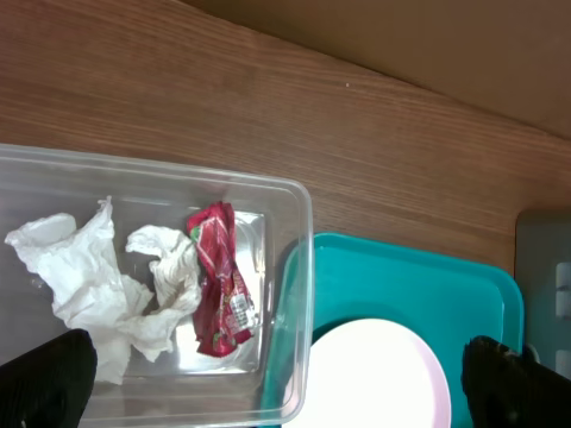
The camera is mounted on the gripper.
**Taking depth into account, what's the distance between the surface at column 106, row 400 and the surface at column 353, row 39? Measure in inches. Digits only.**
17.2

**What is the Euclidean distance between the surface at column 83, row 338 and the surface at column 150, row 302? Measure in inches. Digits only.**
10.5

**camera to the surface at column 106, row 400 distance pls
Measure in inches. Digits only.**
12.8

